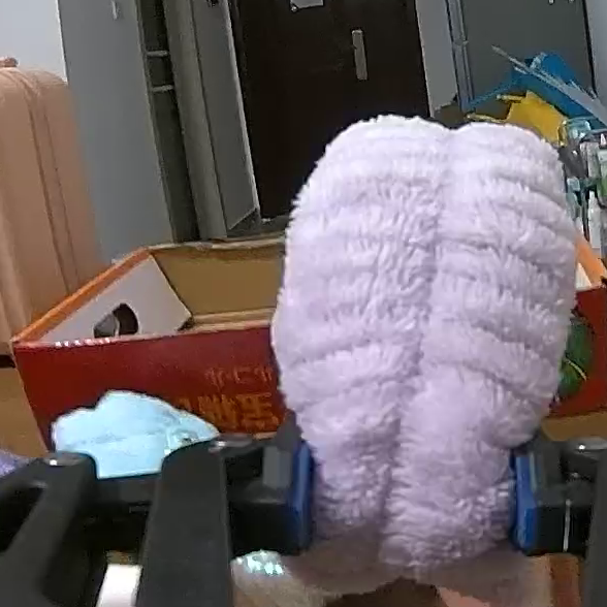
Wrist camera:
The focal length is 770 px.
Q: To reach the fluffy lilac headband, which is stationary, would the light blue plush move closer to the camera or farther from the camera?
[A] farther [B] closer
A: B
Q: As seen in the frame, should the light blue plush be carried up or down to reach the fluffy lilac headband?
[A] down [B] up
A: B
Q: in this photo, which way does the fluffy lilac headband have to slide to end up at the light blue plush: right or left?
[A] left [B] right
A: A
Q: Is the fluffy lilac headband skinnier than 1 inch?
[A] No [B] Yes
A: A
